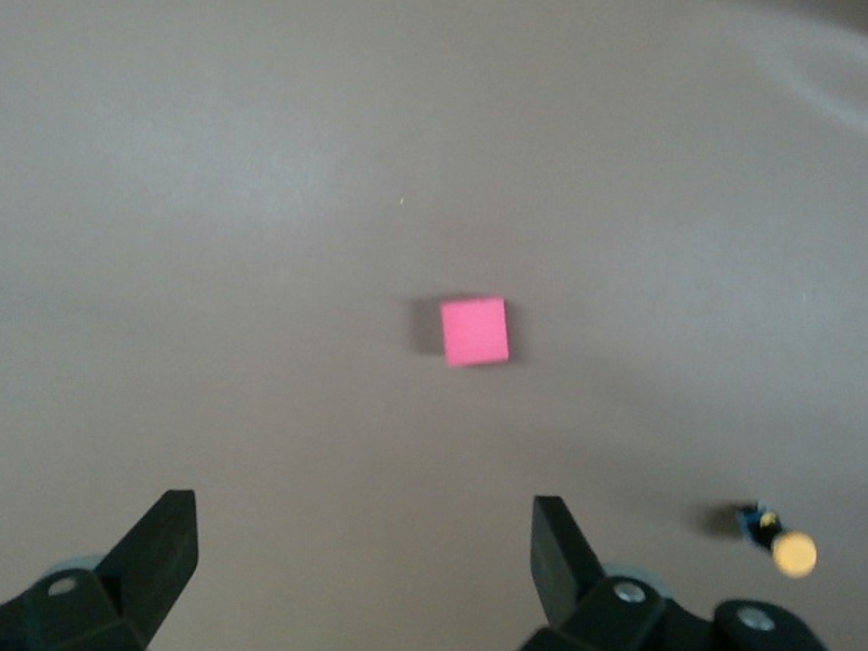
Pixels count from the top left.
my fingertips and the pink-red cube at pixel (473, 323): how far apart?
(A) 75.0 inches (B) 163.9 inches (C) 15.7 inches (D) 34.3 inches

C

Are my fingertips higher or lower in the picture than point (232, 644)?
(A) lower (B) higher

B

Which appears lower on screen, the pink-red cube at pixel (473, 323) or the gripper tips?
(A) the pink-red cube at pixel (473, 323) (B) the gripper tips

B

